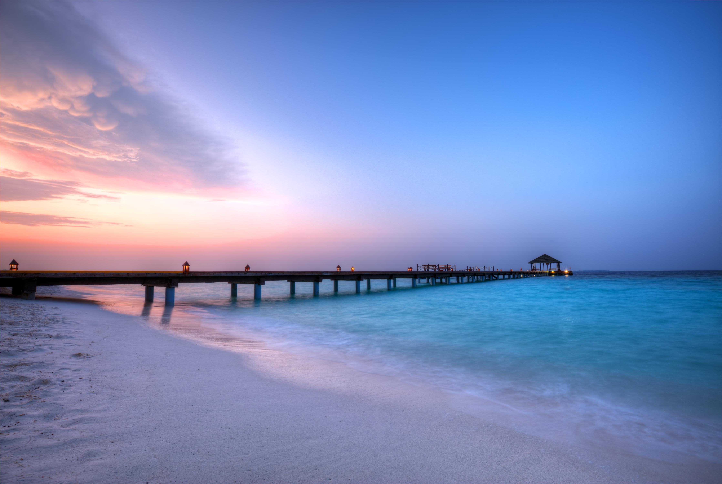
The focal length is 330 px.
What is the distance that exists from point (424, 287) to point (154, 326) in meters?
49.4

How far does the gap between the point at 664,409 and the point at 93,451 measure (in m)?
9.54

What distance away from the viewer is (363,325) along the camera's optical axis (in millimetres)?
17359

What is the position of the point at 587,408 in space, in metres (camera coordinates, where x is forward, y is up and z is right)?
(6.52, -3.32, 4.52)

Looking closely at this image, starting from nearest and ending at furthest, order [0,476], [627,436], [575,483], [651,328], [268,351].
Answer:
1. [0,476]
2. [575,483]
3. [627,436]
4. [268,351]
5. [651,328]

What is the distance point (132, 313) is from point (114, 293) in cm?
2848

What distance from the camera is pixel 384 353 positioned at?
11164mm

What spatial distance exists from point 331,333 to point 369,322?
13.0 feet

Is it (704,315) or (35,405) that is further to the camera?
(704,315)

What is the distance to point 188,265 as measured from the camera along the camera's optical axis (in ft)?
82.8

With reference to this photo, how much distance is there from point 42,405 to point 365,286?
62.7m

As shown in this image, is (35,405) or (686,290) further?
(686,290)

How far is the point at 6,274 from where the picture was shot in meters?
17.9

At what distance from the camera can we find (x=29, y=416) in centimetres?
391

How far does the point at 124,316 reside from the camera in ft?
52.5

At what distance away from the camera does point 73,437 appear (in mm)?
3586

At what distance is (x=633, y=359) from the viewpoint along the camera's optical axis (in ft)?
35.2

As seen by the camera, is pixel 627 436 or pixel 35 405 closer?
pixel 35 405

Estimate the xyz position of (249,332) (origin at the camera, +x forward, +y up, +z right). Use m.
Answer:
(14.41, -4.01, -4.90)

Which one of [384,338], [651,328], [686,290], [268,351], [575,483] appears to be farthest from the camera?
[686,290]

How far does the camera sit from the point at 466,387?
25.0ft

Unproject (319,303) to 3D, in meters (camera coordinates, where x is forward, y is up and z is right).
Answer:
(30.28, -5.68, -3.87)

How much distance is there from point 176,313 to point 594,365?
20.2 metres
